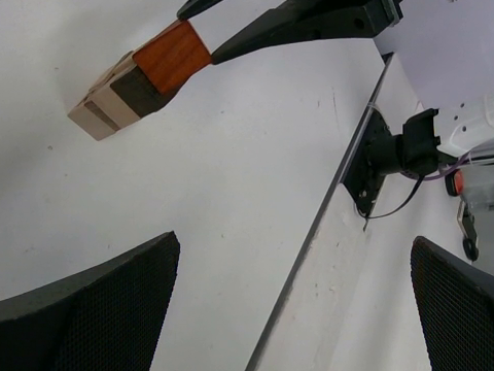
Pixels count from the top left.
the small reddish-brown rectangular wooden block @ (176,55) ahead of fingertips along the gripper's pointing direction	0.15 meters
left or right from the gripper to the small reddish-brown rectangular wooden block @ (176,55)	left
